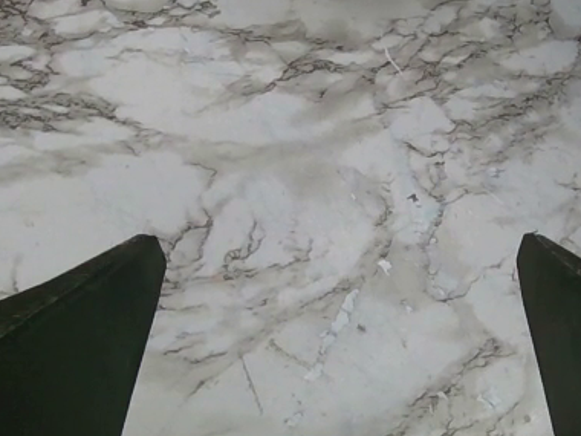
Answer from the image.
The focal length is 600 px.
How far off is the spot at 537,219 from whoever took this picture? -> About 374 millimeters.
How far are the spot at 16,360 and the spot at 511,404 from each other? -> About 303 millimeters.
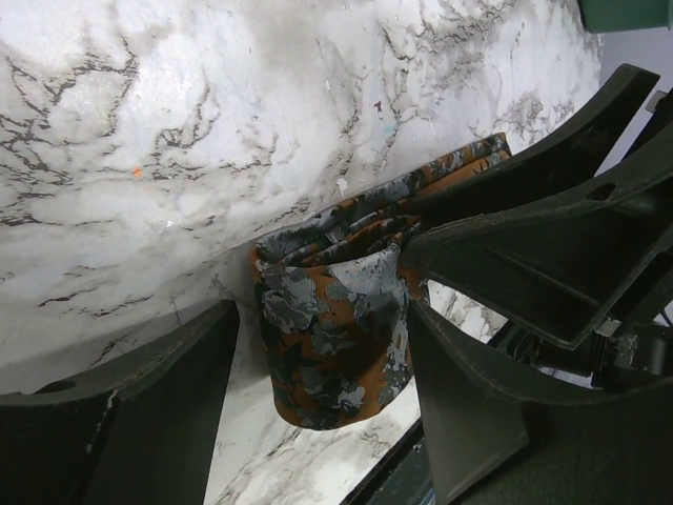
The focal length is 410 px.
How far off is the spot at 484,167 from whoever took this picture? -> About 291 millimeters.
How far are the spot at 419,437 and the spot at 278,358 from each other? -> About 202 millimeters.
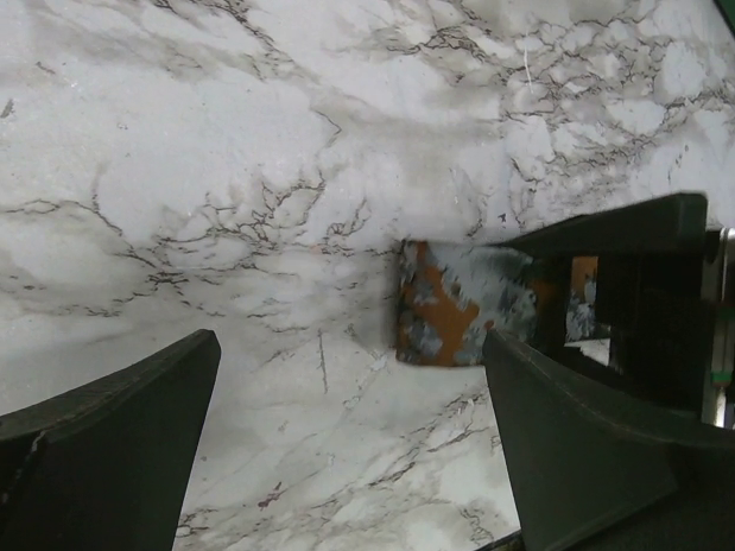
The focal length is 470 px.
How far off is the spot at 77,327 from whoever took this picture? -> About 174 millimeters.
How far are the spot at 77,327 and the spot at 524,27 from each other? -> About 286 millimeters.
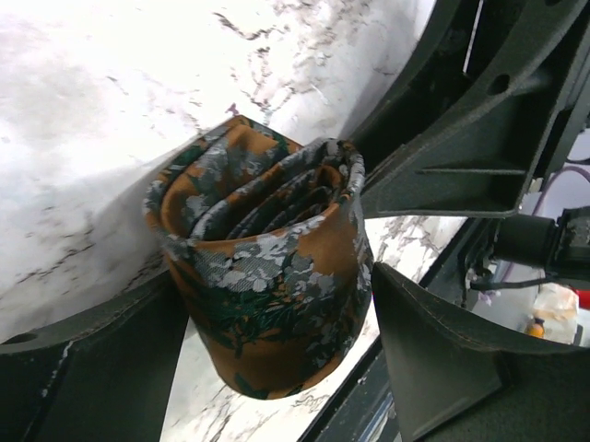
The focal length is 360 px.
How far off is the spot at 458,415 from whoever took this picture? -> About 71 millimeters.
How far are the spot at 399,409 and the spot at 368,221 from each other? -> About 153 millimeters.
